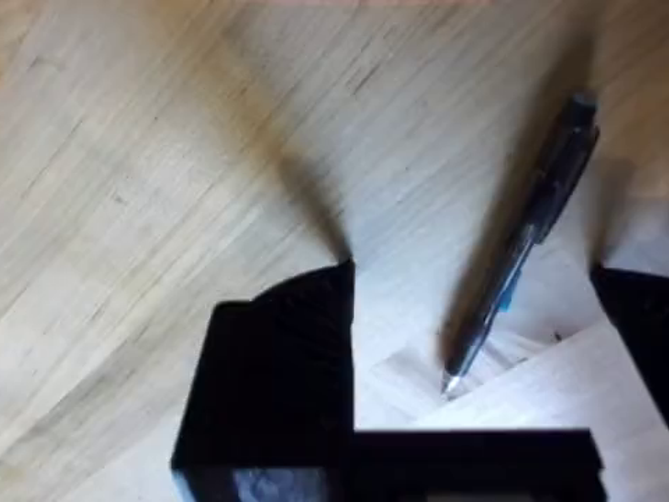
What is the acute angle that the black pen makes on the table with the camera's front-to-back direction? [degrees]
roughly 7°
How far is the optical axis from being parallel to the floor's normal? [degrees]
roughly 33°
